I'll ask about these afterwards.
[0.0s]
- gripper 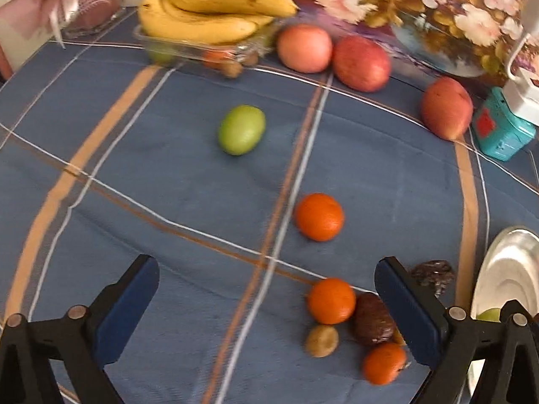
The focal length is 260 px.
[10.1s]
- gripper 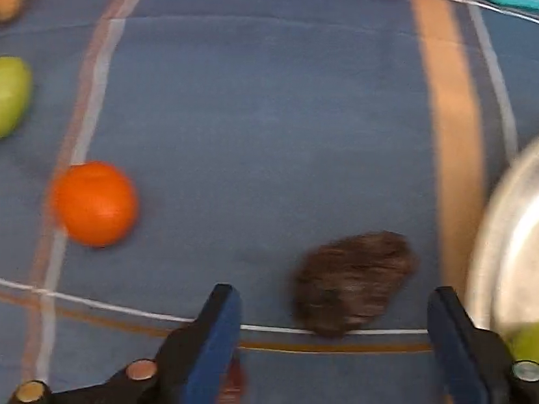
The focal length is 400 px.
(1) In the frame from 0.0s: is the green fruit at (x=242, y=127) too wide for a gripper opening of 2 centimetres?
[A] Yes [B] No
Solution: [A] Yes
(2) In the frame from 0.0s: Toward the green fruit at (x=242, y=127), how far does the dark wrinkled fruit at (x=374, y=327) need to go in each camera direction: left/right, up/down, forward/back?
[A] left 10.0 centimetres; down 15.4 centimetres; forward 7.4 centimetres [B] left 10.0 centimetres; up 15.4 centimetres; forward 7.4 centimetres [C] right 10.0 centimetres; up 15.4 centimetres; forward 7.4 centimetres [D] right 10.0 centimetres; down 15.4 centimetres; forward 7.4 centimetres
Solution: [B] left 10.0 centimetres; up 15.4 centimetres; forward 7.4 centimetres
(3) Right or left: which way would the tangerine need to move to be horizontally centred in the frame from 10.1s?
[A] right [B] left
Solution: [A] right
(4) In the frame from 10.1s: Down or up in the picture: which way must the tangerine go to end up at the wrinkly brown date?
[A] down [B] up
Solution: [A] down
